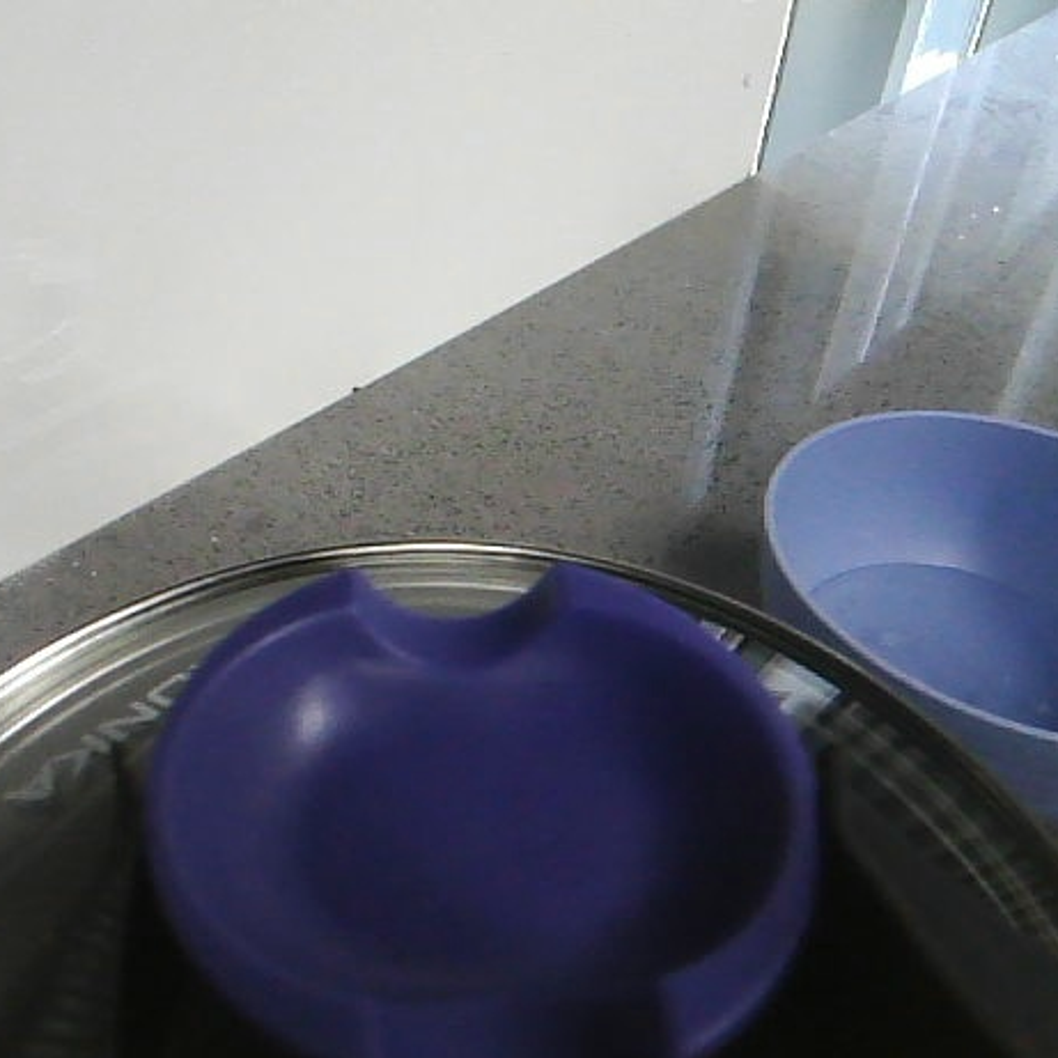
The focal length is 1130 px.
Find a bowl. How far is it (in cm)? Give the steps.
Position in the image: (492, 854)
Endpoints: (147, 839), (815, 825)
Apparent span = √((815 - 147)² + (839 - 825)²) = 668 px
Physical span ≈ 6.0 cm
Depth = focal length · physical span / apparent span = 1130 · 6.0 / 668 = 10.1 cm
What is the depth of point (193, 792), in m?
0.103
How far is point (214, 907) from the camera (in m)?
0.094
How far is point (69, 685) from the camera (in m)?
0.170
